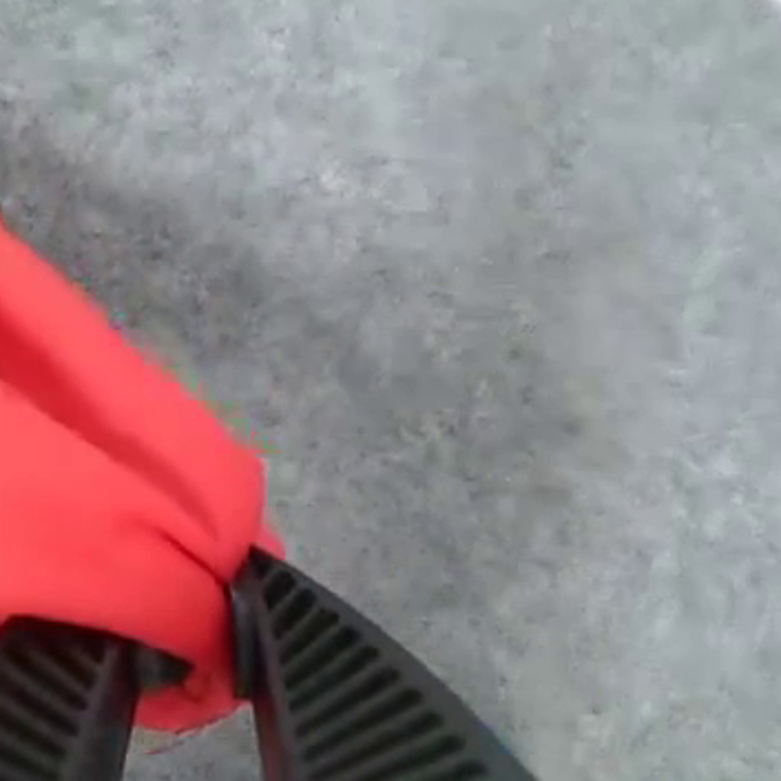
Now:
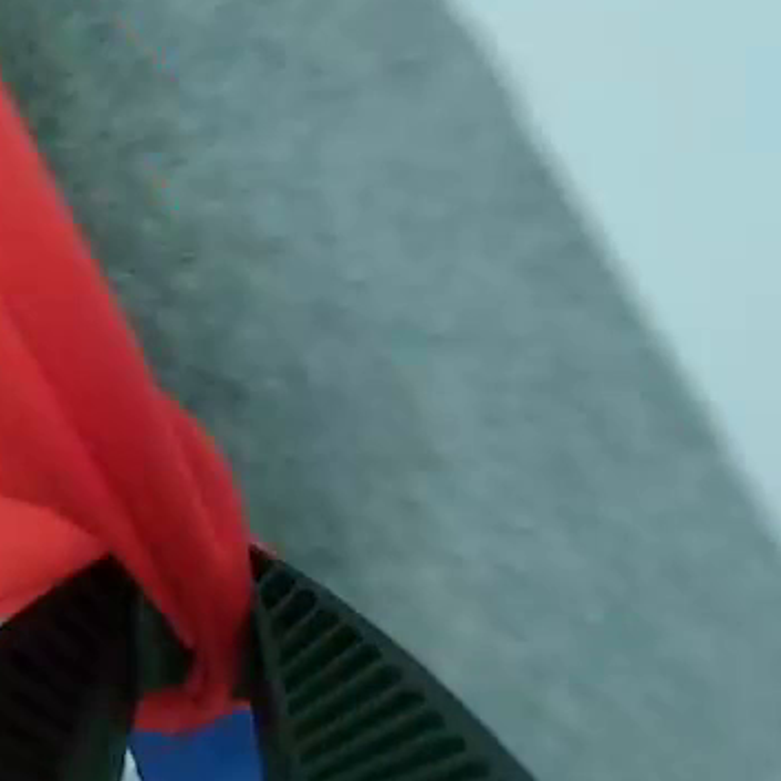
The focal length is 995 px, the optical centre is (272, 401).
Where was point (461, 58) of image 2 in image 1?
out of view
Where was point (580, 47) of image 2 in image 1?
out of view
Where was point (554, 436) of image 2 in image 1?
out of view
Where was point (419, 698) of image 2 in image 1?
on the gripper
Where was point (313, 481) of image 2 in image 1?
[428, 512]
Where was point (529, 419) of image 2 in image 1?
[750, 338]
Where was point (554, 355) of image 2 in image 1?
[777, 235]
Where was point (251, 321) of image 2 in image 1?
[295, 317]
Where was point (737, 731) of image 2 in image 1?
out of view
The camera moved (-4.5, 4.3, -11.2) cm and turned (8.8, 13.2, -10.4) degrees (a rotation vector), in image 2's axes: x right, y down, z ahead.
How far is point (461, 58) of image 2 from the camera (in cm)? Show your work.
In image 1: out of view, so can't triangulate
Estimated depth ~ 43.5 cm
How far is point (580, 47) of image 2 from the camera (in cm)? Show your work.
In image 1: out of view, so can't triangulate
Estimated depth ~ 40.9 cm
